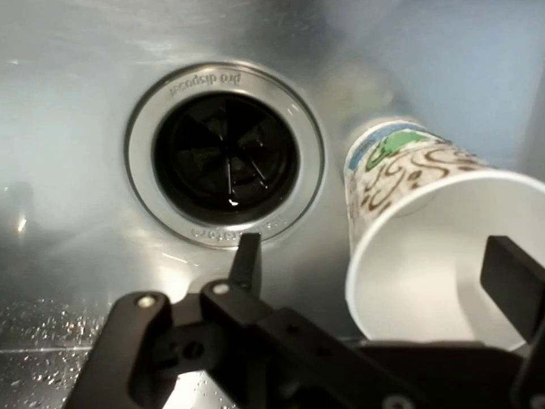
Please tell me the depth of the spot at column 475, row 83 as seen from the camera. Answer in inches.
9.2 inches or so.

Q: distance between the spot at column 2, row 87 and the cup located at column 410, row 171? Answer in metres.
0.211 metres

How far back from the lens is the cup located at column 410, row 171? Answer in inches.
It's about 6.2 inches away.

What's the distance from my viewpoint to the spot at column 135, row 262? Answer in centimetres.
The spot at column 135, row 262 sits about 27.9 centimetres away.

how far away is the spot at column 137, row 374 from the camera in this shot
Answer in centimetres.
Roughly 8.5 centimetres.

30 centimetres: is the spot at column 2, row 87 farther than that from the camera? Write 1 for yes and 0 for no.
0

